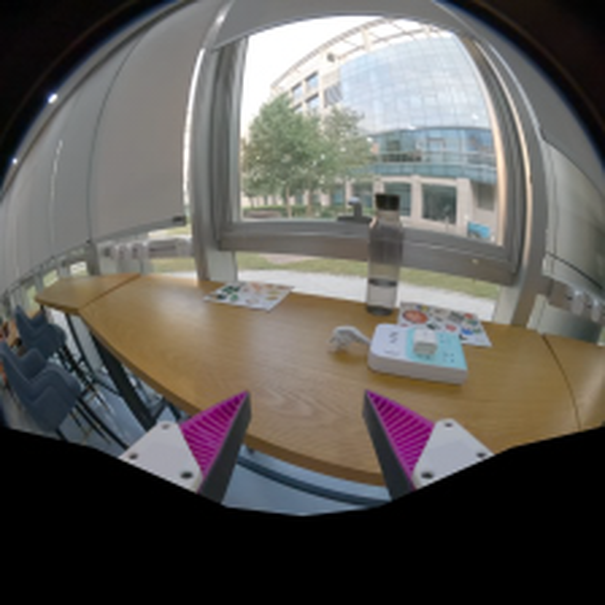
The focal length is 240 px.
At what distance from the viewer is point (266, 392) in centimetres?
29.8

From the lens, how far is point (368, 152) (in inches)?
20.50

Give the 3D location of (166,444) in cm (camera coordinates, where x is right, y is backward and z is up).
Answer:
(-5.9, -7.4, -6.2)

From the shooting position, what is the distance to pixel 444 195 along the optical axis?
1.562 feet

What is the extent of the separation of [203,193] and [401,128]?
614 millimetres

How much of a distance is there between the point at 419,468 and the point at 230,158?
832mm

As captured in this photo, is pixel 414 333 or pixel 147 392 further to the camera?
pixel 147 392

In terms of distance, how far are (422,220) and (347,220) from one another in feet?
0.66

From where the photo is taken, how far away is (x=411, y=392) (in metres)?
0.28

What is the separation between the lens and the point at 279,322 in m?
0.47

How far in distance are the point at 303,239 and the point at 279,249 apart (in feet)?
0.28

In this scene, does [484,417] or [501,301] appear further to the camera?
[501,301]

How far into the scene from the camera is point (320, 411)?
26.6cm

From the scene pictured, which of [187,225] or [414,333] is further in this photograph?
[187,225]

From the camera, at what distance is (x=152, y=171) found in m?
0.68

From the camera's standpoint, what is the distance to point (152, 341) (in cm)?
40.7

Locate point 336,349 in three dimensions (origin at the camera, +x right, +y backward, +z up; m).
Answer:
(0.055, -0.381, -0.079)

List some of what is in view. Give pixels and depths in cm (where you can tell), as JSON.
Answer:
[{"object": "dark bottle", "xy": [384, 263], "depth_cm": 44.1}, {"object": "white power strip", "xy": [419, 349], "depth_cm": 30.6}, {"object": "long wooden table", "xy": [257, 365], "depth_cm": 35.0}, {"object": "large window", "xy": [352, 136]}]
